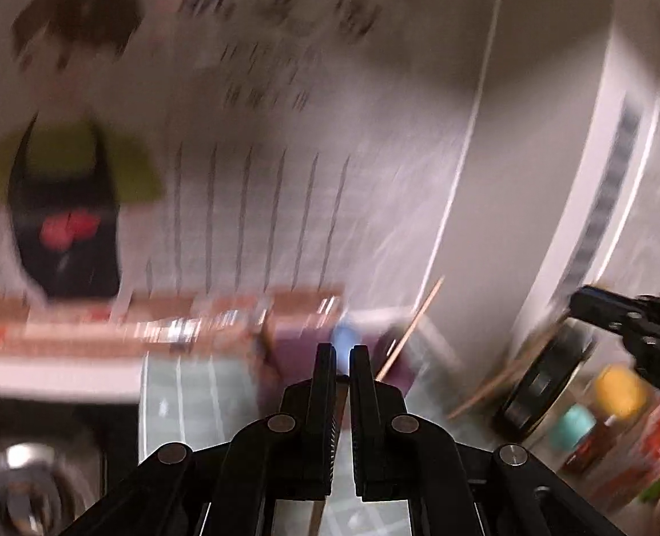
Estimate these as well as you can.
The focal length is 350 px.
Weighing the spot at [437, 477] against the spot at [269, 55] for camera distance, the nearer is the spot at [437, 477].
The spot at [74, 431] is at a depth of 12.8 inches.
From the lens, the spot at [436, 499] is about 2.1 inches away.
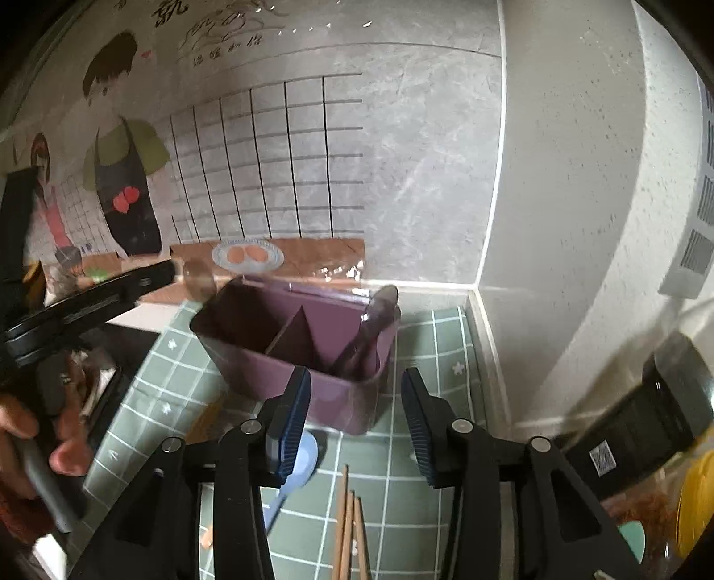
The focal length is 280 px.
Weighing the spot at [229, 140] against the spot at [194, 261] for camera distance, the nearer is the spot at [229, 140].
The spot at [224, 198] is at a depth of 12.0 inches.
From the lens, the spot at [389, 496] is about 8.0 inches away.
